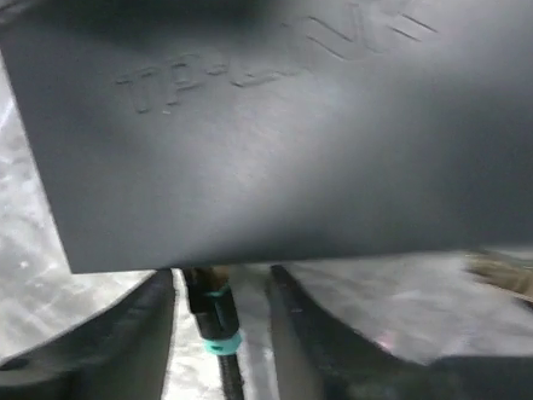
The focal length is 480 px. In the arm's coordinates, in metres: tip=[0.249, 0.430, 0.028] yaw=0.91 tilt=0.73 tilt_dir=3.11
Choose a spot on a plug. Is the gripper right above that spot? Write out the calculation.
Plug: at (210, 312)
Where the gripper would land: (220, 277)
Offset right in the image ≈ 0.001 m
Offset up in the image ≈ -0.008 m
Image right, in the arm's axes = (cos(yaw), sin(yaw)) = (cos(0.91), sin(0.91)) = (0.614, 0.790)
Image up, in the arm's axes = (-sin(yaw), cos(yaw)) = (-0.790, 0.614)
Move = offset right · image right + offset up · image up = 0.001 · (0.614, 0.790) + (-0.008) · (-0.790, 0.614) = (0.007, -0.004) m
Target = tip + move = (0.249, 0.430) + (0.007, -0.004) = (0.256, 0.426) m
Length of the move = √(0.007² + (-0.004)²) = 0.008 m
Lined up (within 0.02 m)? 0.008 < 0.02, so yes
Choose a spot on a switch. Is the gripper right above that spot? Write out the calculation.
Switch: at (241, 112)
Where the gripper would land: (220, 277)
Offset right in the image ≈ 0.017 m
Offset up in the image ≈ 0.053 m
Image right, in the arm's axes = (cos(yaw), sin(yaw)) = (cos(0.91), sin(0.91)) = (0.614, 0.790)
Image up, in the arm's axes = (-sin(yaw), cos(yaw)) = (-0.790, 0.614)
Move = offset right · image right + offset up · image up = 0.017 · (0.614, 0.790) + 0.053 · (-0.790, 0.614) = (-0.031, 0.046) m
Target = tip + move = (0.249, 0.430) + (-0.031, 0.046) = (0.218, 0.476) m
Length of the move = √((-0.031)² + 0.046²) = 0.055 m
Lined up (within 0.02 m)? 0.055 ≥ 0.02, so no
